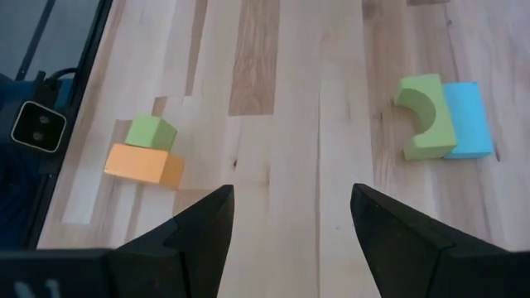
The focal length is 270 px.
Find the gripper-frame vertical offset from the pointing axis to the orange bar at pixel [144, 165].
1.5 in down.

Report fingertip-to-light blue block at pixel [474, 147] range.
Roughly 6.8 in.

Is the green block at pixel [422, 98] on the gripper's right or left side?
Right.

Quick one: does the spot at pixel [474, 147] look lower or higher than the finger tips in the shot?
Higher.

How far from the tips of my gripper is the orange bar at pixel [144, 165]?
Roughly 6.9 in.

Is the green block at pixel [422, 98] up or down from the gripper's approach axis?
Up.

